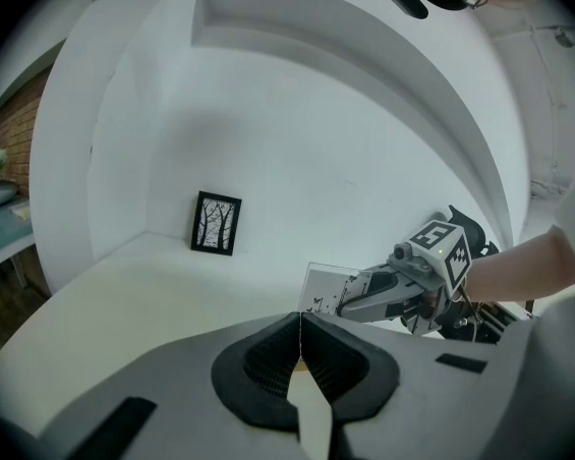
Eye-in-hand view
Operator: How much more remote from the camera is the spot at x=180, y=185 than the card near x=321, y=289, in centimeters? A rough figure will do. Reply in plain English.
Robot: The depth gap between the card near x=321, y=289 and the farther spot at x=180, y=185 is 20 cm.
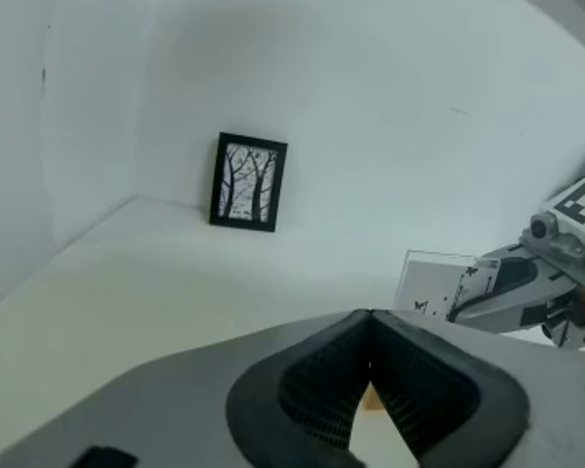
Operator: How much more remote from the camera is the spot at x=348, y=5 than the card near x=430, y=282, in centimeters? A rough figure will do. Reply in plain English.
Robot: The depth gap between the card near x=430, y=282 and the farther spot at x=348, y=5 is 12 cm.
